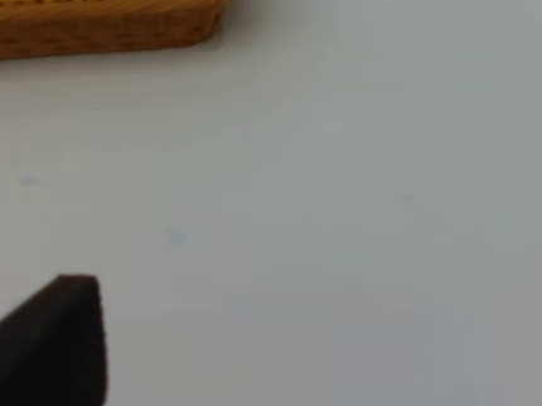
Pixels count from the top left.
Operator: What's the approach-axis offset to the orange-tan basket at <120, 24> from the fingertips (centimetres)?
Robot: ~36.4 centimetres
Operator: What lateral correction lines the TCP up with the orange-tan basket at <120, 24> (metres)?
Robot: left 0.135 metres
